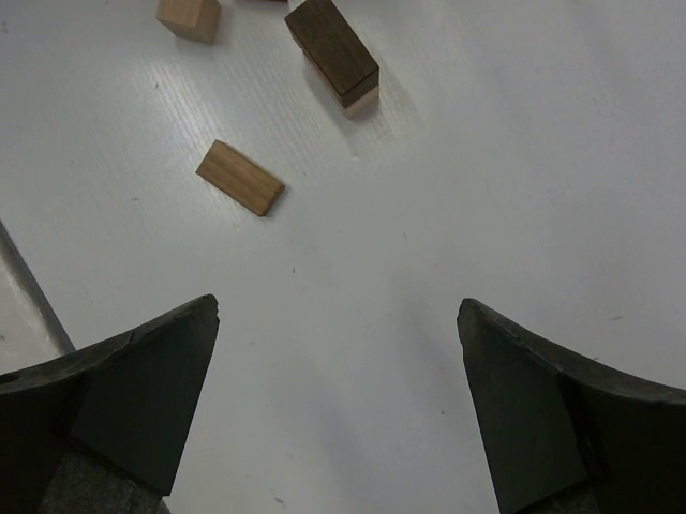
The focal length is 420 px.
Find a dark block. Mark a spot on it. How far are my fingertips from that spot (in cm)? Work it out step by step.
Where the fingertips would meet: at (336, 307), depth ≈ 14.9 cm
Dark block: at (332, 48), depth ≈ 25.6 cm
Forward = object depth - fingertip depth = 25.6 - 14.9 = 10.7 cm
Right of the fingertips ≈ -0.6 cm
Down from the fingertips ≈ -14.5 cm
Straight-line distance = sqrt(forward^2 + right^2 + down^2) = sqrt(10.7^2 + (-0.6)^2 + (-14.5)^2) = 18.0 cm
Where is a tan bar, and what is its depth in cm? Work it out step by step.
Location: (240, 178)
Edges: (206, 155), (275, 202)
Size in pixels = sqrt((275 - 206)^2 + (202 - 155)^2) = 83 px
Physical size ≈ 6.1 cm
Depth = focal length * physical size / size in pixels = 420 * 6.1 / 83 = 30.9 cm
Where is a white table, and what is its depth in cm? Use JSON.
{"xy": [515, 161], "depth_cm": 31.2}
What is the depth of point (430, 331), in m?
0.328
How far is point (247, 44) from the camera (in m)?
0.315
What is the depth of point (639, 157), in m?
0.307
